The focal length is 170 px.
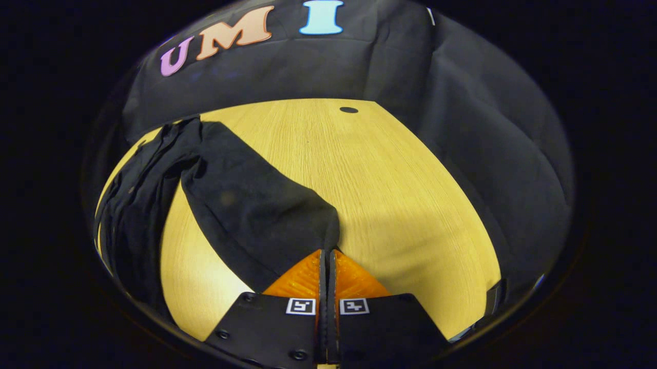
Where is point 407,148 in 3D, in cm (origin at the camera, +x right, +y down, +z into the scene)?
(17.8, -12.8, 31.9)

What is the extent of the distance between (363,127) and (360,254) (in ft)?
1.085

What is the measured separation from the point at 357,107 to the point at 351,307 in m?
0.577

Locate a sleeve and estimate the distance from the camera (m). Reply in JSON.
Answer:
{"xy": [256, 210], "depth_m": 0.184}

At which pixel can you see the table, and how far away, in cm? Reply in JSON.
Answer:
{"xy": [390, 189], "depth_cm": 23.2}

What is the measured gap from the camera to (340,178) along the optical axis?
241 mm

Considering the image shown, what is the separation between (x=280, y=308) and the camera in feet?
0.210

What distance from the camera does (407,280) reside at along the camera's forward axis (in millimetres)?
148

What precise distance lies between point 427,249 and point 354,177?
153 millimetres

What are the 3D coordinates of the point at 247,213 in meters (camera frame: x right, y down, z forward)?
(-0.090, 0.017, 0.182)

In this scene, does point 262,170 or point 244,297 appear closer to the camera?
point 244,297

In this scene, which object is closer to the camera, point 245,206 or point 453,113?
point 245,206

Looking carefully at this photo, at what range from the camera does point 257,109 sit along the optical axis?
1.474 feet

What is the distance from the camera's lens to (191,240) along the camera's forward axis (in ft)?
0.510

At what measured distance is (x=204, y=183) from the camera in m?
0.211

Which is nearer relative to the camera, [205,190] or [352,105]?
[205,190]

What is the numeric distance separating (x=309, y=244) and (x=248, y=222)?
0.245ft

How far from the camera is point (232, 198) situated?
0.642ft

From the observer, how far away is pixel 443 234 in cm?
18.5
